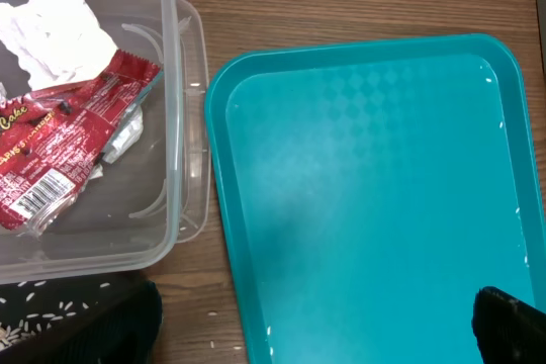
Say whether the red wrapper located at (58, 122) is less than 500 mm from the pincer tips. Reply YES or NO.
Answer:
YES
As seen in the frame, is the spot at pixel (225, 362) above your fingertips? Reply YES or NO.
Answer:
NO
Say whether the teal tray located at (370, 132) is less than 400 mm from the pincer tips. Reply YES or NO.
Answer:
YES
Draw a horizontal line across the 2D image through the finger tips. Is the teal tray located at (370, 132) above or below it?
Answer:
above
